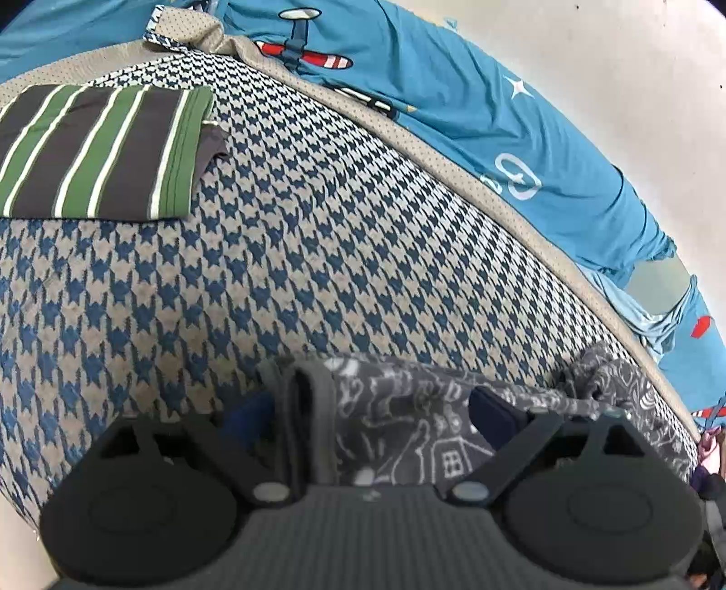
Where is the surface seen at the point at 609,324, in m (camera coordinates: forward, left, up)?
(0.437, -0.376, -0.017)

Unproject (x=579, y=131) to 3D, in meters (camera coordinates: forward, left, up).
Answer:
(0.377, -0.309, 0.269)

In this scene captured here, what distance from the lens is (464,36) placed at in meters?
0.383

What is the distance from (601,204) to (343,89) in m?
0.401

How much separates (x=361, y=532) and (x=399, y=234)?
0.951 feet

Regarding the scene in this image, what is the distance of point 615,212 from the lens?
389 millimetres

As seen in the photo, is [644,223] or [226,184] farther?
[644,223]

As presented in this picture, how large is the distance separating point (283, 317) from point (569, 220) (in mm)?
421

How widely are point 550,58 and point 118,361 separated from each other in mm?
623

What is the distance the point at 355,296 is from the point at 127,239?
0.571 ft

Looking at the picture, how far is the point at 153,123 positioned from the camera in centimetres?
21.8

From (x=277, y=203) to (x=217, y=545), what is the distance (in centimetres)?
25.9

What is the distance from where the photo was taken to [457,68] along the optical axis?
356mm

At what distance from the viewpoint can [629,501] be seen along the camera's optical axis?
46 millimetres

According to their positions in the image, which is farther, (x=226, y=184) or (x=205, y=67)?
(x=205, y=67)

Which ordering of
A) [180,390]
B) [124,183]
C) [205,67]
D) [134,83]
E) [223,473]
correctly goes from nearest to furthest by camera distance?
[223,473], [180,390], [124,183], [134,83], [205,67]

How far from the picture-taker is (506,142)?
395 mm

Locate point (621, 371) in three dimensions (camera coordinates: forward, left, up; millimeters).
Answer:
(297, -279, -64)

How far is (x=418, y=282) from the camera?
29.5cm

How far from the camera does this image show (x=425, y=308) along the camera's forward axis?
28.4 centimetres

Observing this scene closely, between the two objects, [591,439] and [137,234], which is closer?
[591,439]

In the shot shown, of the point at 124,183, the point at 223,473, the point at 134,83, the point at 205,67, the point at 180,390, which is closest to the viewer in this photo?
the point at 223,473

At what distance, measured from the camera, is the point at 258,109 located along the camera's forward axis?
0.321 metres
